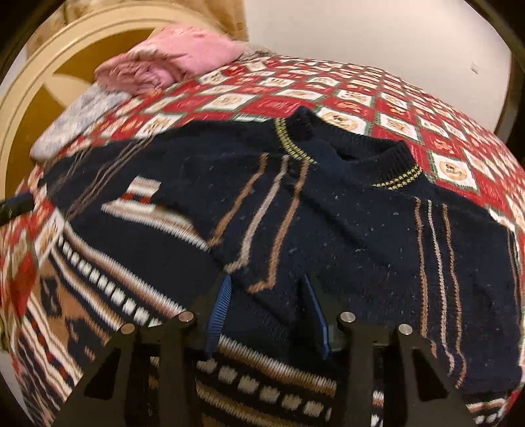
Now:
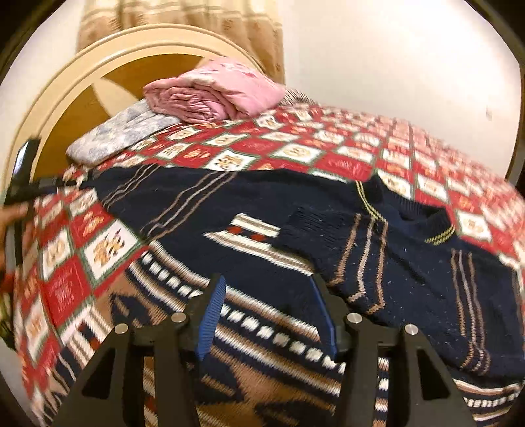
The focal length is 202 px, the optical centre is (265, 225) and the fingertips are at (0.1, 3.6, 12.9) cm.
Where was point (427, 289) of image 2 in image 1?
[365, 257]
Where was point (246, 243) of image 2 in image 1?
[134, 207]
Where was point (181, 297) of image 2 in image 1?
[77, 272]
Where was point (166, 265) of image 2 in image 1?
[72, 243]
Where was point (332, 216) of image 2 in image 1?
[230, 161]
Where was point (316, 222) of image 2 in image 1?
[207, 170]
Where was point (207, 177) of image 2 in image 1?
[129, 146]
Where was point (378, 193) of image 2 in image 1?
[307, 128]
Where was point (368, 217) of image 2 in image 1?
[279, 156]
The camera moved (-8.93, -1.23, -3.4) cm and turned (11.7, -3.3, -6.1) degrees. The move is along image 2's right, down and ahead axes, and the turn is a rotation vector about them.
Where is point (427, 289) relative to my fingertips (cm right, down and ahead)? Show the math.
Match in image 1: (365, 257)
Lens distortion: too large to triangulate
Estimated depth ≈ 14.3 cm
Right of the camera ≈ 16.0 cm
Down from the camera ≈ 6.2 cm
Offset = (right, down, depth) - fingertips = (16.0, 6.2, 14.3) - (0.1, 3.6, 12.9) = (15.9, 2.6, 1.4) cm
Between the fingers? no
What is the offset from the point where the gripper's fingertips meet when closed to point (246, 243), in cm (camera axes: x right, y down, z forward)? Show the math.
Match in image 1: (134, 207)
Lens distortion: too large to triangulate
Estimated depth ≈ 19.3 cm
Right of the camera = (x - centre x) · depth / focal length = (246 - 265) · 19.3 / 202 = -1.8 cm
Down from the camera = (y - centre y) · depth / focal length = (243 - 225) · 19.3 / 202 = 1.7 cm
Offset = (right, down, depth) - fingertips = (-1.8, 1.7, 19.3) - (0.1, 3.6, 12.9) = (-1.9, -1.9, 6.4) cm
Between the fingers? no
